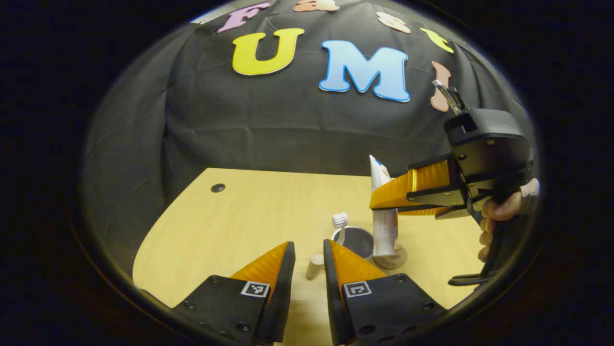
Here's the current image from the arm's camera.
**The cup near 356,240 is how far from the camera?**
25.2 cm.

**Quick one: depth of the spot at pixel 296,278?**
23.0 cm.

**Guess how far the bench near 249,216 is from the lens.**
36.8 cm.

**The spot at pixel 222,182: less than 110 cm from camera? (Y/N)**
Y.

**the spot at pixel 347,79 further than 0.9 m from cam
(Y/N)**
N.

